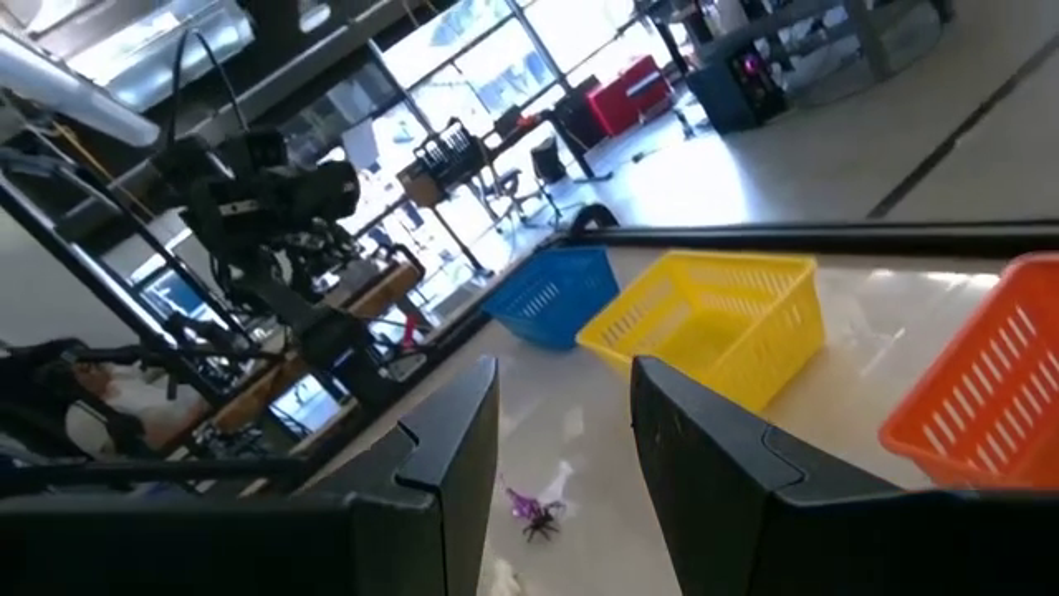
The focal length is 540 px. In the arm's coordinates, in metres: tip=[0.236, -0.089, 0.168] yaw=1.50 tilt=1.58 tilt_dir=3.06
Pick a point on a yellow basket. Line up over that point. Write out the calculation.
Yellow basket: at (718, 308)
Spot straight below the gripper: below the image
Error right in the image ~ 0.061 m
Error up in the image ~ 0.295 m
Image right, in the arm's axes = (cos(yaw), sin(yaw)) = (cos(1.50), sin(1.50)) = (0.071, 0.997)
Image up, in the arm's axes = (-sin(yaw), cos(yaw)) = (-0.997, 0.071)
Move = error right * image right + error up * image up = 0.061 * (0.071, 0.997) + 0.295 * (-0.997, 0.071) = (-0.290, 0.082) m
Goal = tip + move = (0.236, -0.089) + (-0.290, 0.082) = (-0.054, -0.007) m
Distance to move = sqrt((-0.290)**2 + 0.082**2) = 0.301 m
Already lined up (within 0.02 m)? 0.301 >= 0.02, so no
